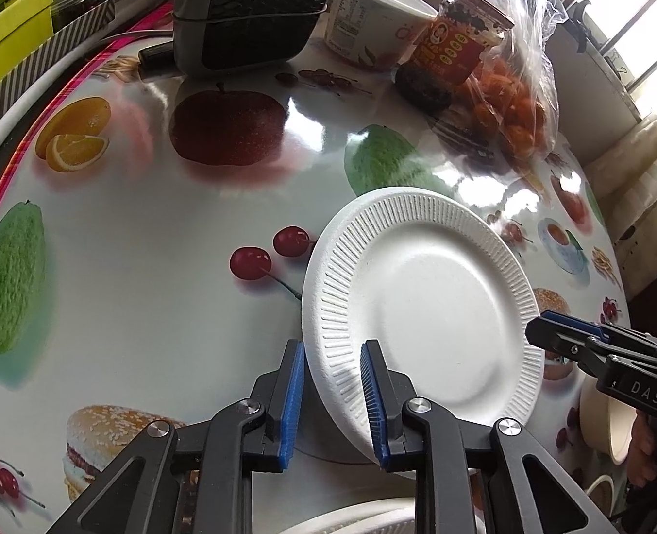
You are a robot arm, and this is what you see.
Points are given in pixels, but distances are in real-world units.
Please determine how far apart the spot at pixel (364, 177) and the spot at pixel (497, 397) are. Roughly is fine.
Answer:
~17 centimetres
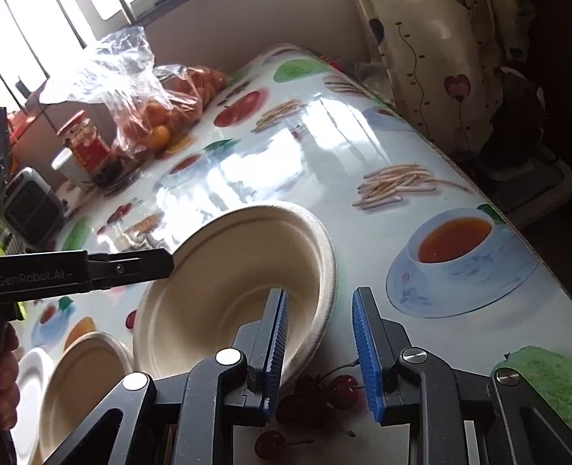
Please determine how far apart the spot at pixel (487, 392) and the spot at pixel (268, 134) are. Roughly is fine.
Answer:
~33 centimetres
